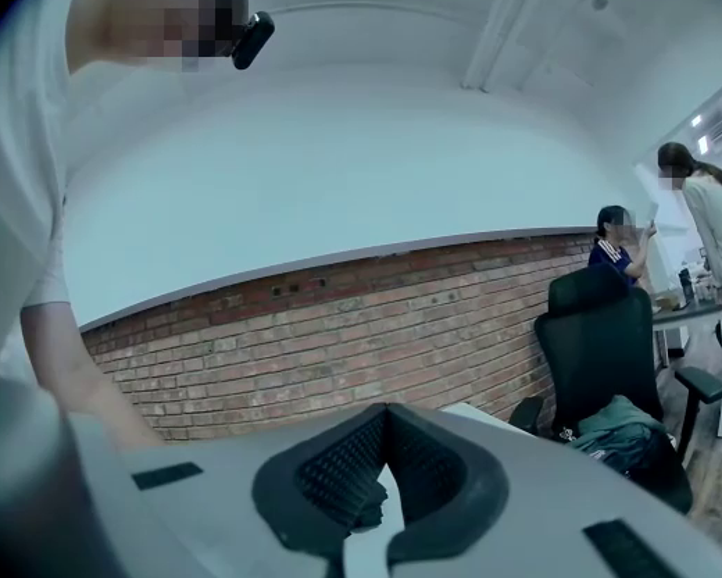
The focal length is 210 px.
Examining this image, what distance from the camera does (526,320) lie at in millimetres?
792

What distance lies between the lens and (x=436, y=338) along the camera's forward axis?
30.93 inches

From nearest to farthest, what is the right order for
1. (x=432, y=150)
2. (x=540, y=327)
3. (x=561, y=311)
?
(x=561, y=311), (x=540, y=327), (x=432, y=150)

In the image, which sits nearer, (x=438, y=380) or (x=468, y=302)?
(x=438, y=380)

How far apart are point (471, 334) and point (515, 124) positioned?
1.462 metres

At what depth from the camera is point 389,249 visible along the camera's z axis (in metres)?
0.781

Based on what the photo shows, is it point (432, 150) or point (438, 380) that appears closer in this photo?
point (438, 380)

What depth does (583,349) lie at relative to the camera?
21.13 inches

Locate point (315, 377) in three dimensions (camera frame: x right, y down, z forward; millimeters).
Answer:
(-174, 328, 754)

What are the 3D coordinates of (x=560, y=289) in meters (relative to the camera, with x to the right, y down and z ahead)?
(0.810, -0.003, 0.636)

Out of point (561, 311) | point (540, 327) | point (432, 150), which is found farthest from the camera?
point (432, 150)

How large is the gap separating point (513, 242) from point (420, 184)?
0.571 metres

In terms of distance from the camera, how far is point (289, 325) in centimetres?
80.6

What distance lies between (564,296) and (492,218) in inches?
17.89

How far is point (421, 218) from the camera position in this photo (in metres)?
0.775

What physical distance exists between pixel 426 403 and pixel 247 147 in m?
1.398

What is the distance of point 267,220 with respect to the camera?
2.545 feet

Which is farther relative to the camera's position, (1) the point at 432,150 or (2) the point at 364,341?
(1) the point at 432,150

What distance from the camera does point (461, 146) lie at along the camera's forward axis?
0.891 meters

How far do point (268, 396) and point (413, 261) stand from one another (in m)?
0.792

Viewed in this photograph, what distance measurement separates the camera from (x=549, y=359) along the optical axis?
2.119ft

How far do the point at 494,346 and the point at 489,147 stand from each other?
1052mm

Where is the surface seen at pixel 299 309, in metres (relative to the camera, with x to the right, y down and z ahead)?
(-0.244, 0.078, 0.822)
